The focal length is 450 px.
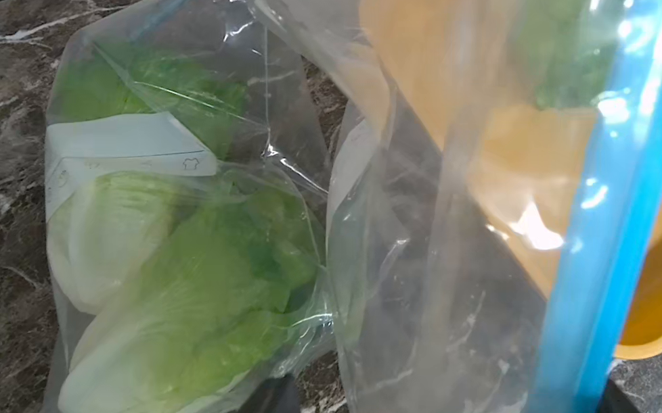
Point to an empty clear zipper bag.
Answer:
(460, 232)

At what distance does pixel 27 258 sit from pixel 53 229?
0.112m

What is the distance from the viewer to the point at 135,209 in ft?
1.138

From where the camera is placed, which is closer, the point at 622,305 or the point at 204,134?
the point at 622,305

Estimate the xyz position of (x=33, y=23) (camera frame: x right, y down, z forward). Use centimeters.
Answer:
(-28.8, -17.6, 51.5)

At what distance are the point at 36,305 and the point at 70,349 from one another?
0.104 metres

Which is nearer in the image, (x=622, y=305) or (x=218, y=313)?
(x=622, y=305)

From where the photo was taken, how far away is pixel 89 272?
35.1cm

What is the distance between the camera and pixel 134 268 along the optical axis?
1.143ft

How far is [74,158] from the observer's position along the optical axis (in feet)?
1.095

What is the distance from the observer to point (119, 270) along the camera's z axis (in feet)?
1.156

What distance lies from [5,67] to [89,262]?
10.60 inches

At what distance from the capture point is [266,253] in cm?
28.7

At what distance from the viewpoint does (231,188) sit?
0.312 metres

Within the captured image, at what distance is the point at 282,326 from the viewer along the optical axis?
0.942ft

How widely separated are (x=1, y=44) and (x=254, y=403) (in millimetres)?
547

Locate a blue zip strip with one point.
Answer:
(635, 134)

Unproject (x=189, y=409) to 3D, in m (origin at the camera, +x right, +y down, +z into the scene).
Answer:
(-0.079, 0.112, 0.318)

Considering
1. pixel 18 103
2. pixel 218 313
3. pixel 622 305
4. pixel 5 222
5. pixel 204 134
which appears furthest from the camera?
pixel 18 103
